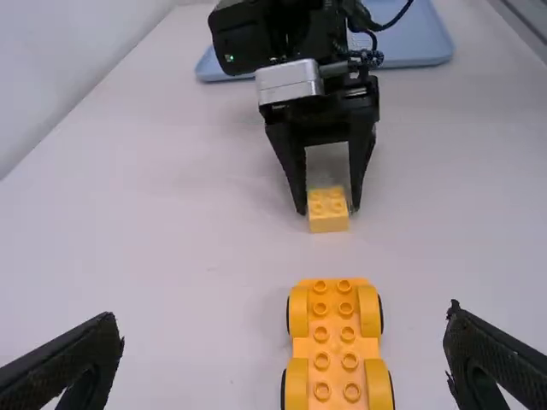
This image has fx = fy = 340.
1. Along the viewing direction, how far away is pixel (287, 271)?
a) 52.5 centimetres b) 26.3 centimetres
b) 26.3 centimetres
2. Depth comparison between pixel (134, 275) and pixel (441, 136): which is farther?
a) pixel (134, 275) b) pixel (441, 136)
b) pixel (441, 136)
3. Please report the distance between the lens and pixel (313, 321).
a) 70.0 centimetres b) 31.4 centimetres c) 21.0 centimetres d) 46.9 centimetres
c) 21.0 centimetres
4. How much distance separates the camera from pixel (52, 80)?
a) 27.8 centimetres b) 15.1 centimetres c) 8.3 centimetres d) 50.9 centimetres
d) 50.9 centimetres
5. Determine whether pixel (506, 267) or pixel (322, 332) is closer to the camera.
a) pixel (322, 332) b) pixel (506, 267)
a) pixel (322, 332)
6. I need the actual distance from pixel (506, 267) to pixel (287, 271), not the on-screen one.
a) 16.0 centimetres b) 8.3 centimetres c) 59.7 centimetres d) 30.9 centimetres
a) 16.0 centimetres
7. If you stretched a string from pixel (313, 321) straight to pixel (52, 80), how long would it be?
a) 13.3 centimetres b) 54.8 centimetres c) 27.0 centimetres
b) 54.8 centimetres
